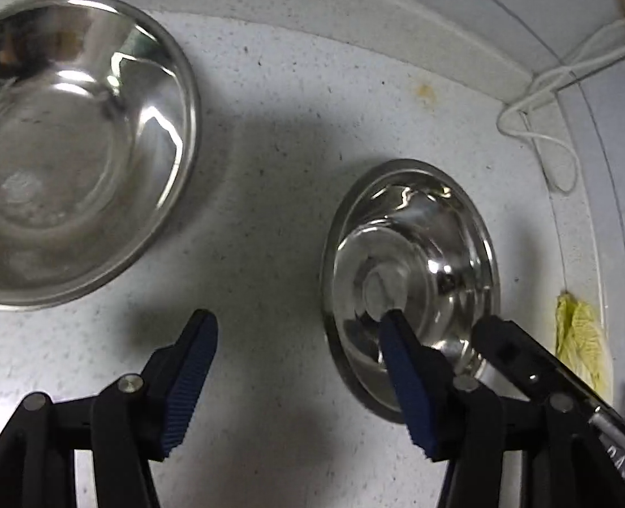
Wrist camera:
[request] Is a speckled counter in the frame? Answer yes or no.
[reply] yes
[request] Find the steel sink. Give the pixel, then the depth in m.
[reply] I can't see the steel sink here.
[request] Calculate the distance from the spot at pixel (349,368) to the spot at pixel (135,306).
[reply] 0.084 m
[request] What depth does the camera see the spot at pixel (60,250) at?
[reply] 0.103 m
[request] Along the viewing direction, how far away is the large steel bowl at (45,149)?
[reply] 0.101 m
